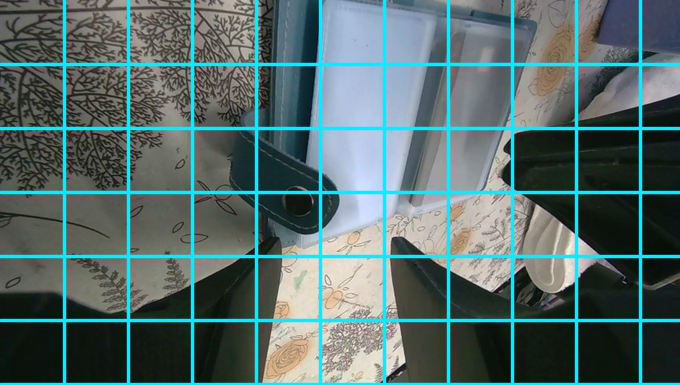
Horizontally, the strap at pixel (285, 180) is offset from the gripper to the left.
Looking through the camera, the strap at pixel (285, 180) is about 10.3 cm away.
